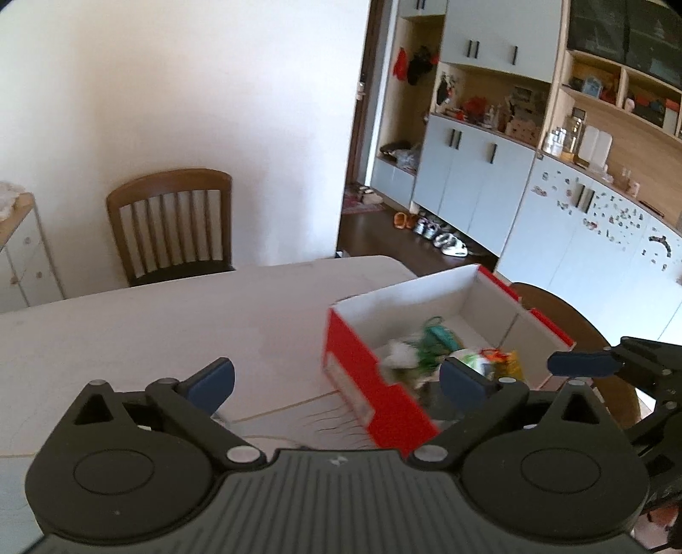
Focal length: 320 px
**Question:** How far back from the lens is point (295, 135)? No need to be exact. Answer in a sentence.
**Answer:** The picture puts point (295, 135) at a depth of 45 in.

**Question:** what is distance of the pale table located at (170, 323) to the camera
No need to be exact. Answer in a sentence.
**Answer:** The distance between the camera and the pale table located at (170, 323) comes out to 17 in.

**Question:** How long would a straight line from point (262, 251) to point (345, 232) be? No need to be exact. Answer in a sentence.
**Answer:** The straight-line distance between point (262, 251) and point (345, 232) is 47 in.

